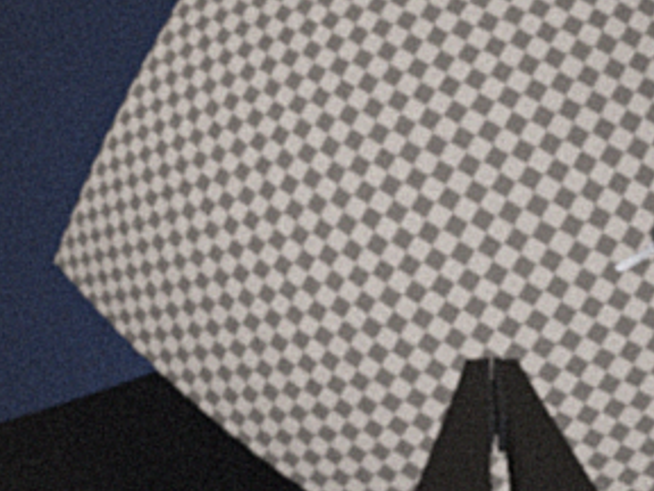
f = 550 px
**Question:** Checking: how far is the point at x=96, y=344 from the point at x=37, y=28? Report lengths in cm. Digits only.
**Answer:** 110

**Question:** Say the depth of the point at x=412, y=326. Report lengths in cm. Digits only.
**Answer:** 36

**Question:** Has the point at x=37, y=28 got more than 100 cm of space between it and the camera?
**Answer:** yes

**Question:** Find the distance between the point at x=30, y=203 and the camera. Report lengths in cm. Digits only.
**Answer:** 174

**Question:** What distance is the point at x=391, y=473 from the camera at? Report lengths in cm. Digits only.
**Answer:** 37

**Question:** Which lies at a shorter distance from the camera: the point at x=325, y=362 or the point at x=96, y=344?
**Answer:** point at x=325, y=362

**Question:** Find the distance between the point at x=26, y=82 and the camera. Report lengths in cm. Digits only.
**Answer:** 175

